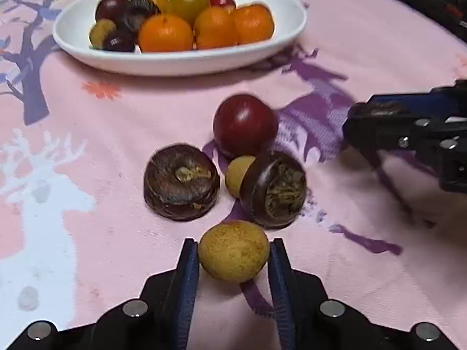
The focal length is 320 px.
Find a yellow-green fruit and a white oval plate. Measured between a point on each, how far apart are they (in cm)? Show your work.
Yellow-green fruit: pixel (235, 249), depth ≈ 12.6 cm
White oval plate: pixel (71, 28), depth ≈ 27.1 cm
Gap across the image ≈ 24.2 cm
Depth gap = 27.1 - 12.6 = 14.5 cm
Straight-line distance = sqrt(gap across the image^2 + depth gap^2) = sqrt(24.2^2 + 14.5^2) = 28.2 cm
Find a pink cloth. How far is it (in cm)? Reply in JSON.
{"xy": [39, 228], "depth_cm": 15.1}
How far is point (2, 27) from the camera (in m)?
0.314
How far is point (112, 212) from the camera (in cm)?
16.3
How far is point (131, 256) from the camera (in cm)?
14.8
